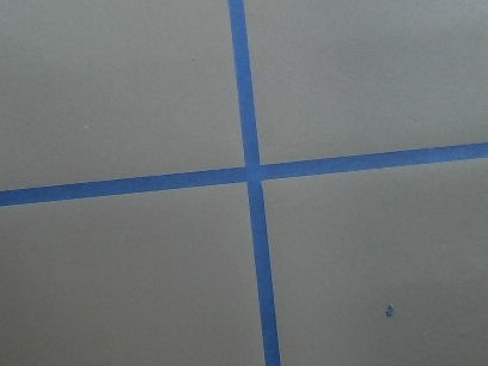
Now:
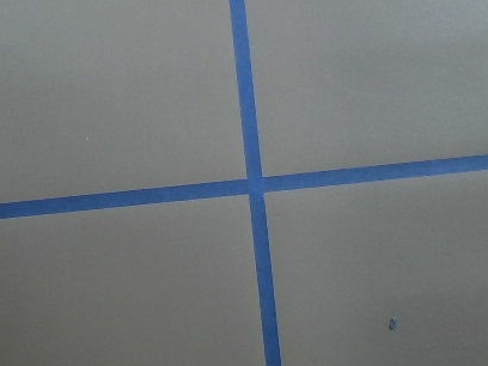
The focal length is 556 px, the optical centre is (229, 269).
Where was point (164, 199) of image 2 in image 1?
[163, 187]
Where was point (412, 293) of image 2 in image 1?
[409, 281]
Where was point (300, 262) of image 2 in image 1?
[298, 250]
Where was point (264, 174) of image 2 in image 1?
[262, 161]
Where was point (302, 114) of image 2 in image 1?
[299, 102]
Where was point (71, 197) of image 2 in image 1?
[70, 185]
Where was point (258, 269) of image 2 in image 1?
[257, 257]
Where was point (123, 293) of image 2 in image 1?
[122, 280]
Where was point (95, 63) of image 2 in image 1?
[94, 53]
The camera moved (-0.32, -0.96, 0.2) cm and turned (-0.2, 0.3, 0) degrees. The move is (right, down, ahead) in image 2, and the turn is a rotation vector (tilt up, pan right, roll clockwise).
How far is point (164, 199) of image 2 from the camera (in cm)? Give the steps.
Match in image 1: (163, 187)
Lens distortion: small
Without the rotation = (163, 187) rotated by (0.2, -0.3, 0) degrees = (160, 185)
Parallax in y = 185 - 199 = -14 px
Pixels from centre = 185 - 269 = -84 px
Depth = (focal length * move down - pixels from centre * move ahead) / parallax = (556 * (-0.96) - (-84) * 0.2) / (-14) = (-533.76 - (-16.8)) / (-14) = -516.96 / (-14) = 36.9 cm
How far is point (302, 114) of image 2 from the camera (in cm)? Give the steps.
Match in image 1: (299, 102)
Lens distortion: small
Without the rotation = (299, 102) rotated by (0.2, -0.3, 0) degrees = (296, 100)
Parallax in y = 100 - 114 = -14 px
Pixels from centre = 100 - 269 = -169 px
Depth = (focal length * move down - pixels from centre * move ahead) / parallax = (556 * (-0.96) - (-169) * 0.2) / (-14) = (-533.76 - (-33.8)) / (-14) = -499.96 / (-14) = 35.7 cm
